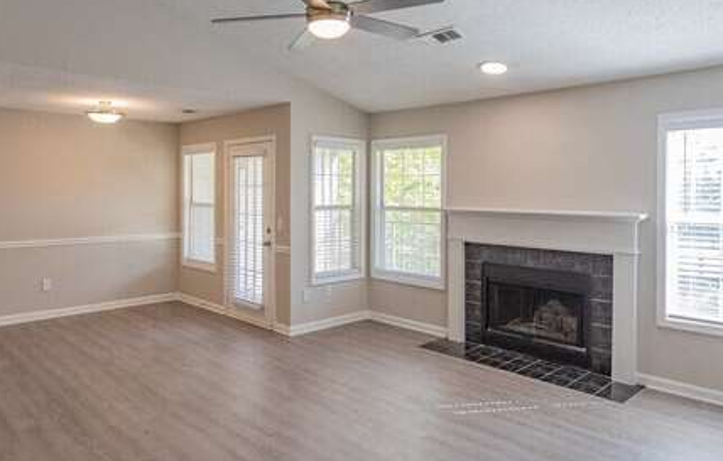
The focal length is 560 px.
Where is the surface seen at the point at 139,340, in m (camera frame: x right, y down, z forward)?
(-2.23, 1.09, 5.48)

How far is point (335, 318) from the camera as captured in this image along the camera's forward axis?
632 centimetres

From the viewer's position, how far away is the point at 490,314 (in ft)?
18.8

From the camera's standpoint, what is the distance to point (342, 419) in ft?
12.6

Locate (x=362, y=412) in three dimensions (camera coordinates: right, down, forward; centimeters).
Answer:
(-1, 124, 398)

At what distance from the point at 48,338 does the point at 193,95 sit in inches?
113

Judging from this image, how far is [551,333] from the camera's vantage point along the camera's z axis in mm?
5417

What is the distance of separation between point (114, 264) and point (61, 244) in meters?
0.71

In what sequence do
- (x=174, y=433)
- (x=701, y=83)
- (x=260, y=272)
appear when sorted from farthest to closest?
1. (x=260, y=272)
2. (x=701, y=83)
3. (x=174, y=433)

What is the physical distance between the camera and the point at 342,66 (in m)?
5.21

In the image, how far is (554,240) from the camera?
5.17m

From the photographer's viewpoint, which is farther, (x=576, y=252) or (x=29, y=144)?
(x=29, y=144)

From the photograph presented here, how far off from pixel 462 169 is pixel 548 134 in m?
0.94

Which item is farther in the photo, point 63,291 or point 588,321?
point 63,291

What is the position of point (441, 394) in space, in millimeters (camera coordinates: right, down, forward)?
(579, 1211, 4394)

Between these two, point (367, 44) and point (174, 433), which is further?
point (367, 44)

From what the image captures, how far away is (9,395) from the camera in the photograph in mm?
3964

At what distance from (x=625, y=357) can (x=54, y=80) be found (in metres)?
5.18

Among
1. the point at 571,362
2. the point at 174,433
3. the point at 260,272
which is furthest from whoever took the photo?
the point at 260,272

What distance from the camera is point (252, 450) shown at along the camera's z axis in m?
3.36

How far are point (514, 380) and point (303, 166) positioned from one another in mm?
2851

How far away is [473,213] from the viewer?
5629 millimetres

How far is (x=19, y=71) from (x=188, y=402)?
2840 mm
